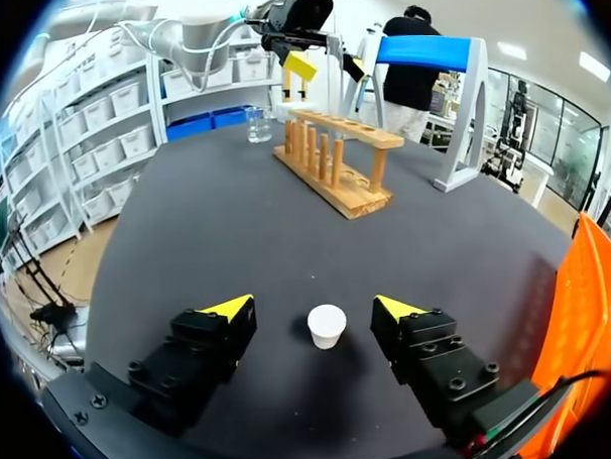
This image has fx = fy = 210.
1. What's the distance to the little white stopper seen at [327, 326] from the camera position?
10.7 centimetres
2. Identify the one closer to the camera: the spot at [250, 71] or the spot at [264, 394].
the spot at [264, 394]
3. If you stretched a string from the little white stopper seen at [327, 326] straight to the spot at [250, 71], how long would it be?
197.0 centimetres
4. How far back from the lens is the spot at [152, 152]?
141.9 centimetres
5. Which is the more faraway one, the spot at [254, 49] or the spot at [317, 385]?
the spot at [254, 49]
6. For this image, determine the depth of the spot at [240, 84].
144.2 centimetres
7. Between the spot at [264, 394] and the spot at [317, 385], what's the distance?
3.2 centimetres
8. The spot at [240, 84] and the spot at [254, 49]: distance?
33.7 centimetres
